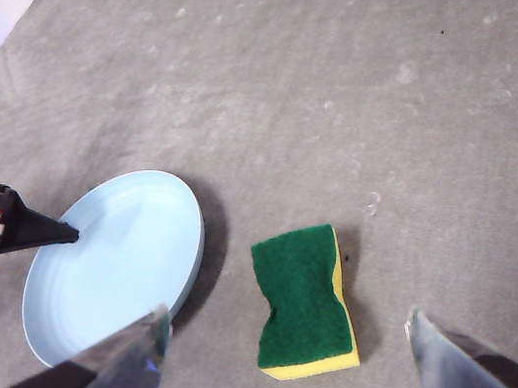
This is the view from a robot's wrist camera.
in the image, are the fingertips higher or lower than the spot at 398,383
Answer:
Higher.
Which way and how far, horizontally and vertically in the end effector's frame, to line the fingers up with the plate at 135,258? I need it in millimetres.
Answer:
Left: 147mm; down: 104mm.
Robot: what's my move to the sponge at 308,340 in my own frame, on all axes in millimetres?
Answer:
Right: 12mm; down: 98mm; forward: 130mm.
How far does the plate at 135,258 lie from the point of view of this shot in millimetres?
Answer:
Approximately 425mm.
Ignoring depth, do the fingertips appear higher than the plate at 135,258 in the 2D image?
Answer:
No.
